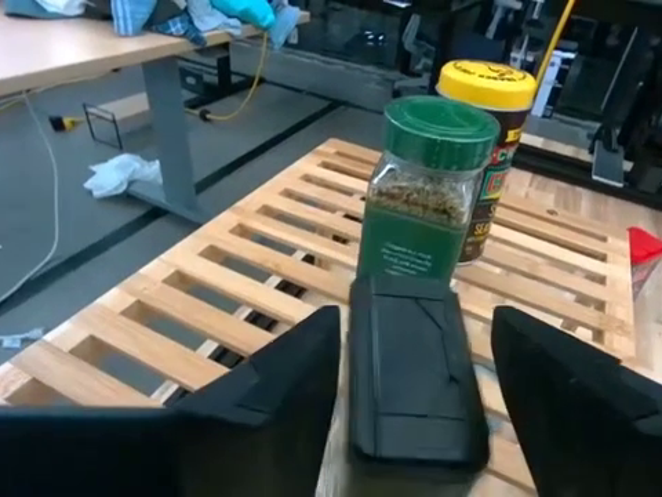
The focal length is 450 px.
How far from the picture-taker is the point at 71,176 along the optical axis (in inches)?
74.88

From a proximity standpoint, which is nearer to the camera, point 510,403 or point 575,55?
point 510,403

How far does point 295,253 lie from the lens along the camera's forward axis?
280mm

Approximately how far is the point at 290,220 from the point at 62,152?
2.119 m

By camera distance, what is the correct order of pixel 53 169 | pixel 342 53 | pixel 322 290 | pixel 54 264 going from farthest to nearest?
pixel 342 53, pixel 53 169, pixel 54 264, pixel 322 290

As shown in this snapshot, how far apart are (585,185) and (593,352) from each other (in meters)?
0.765

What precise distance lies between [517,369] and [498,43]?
9.279 ft

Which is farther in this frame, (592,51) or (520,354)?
(592,51)

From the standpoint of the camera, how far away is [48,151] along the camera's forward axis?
204.4 cm

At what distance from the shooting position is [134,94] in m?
2.586

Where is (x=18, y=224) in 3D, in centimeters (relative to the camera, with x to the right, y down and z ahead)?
(-108.4, -8.3, 162.9)

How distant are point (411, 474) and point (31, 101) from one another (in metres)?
2.946

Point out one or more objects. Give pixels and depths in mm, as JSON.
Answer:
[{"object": "yellow jar", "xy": [491, 89], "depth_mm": 211}, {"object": "green jar", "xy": [424, 193], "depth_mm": 170}]

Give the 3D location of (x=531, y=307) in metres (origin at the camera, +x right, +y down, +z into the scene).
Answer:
(0.116, 0.034, 0.249)

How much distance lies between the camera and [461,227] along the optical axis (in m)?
0.175

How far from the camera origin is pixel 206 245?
0.872 ft

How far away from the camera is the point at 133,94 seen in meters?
2.594

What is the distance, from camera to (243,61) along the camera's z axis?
9.022ft
